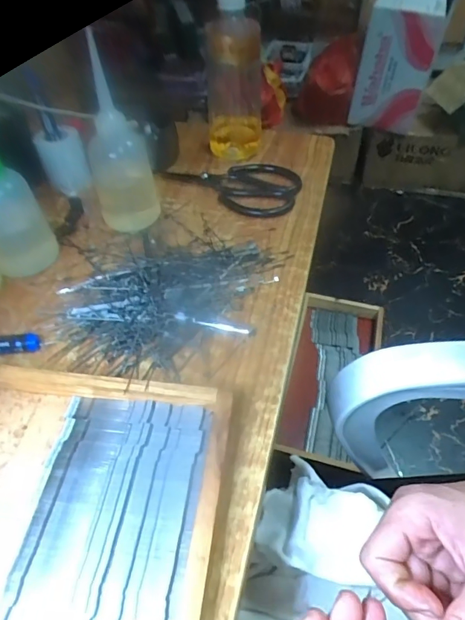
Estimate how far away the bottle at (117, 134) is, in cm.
43.3
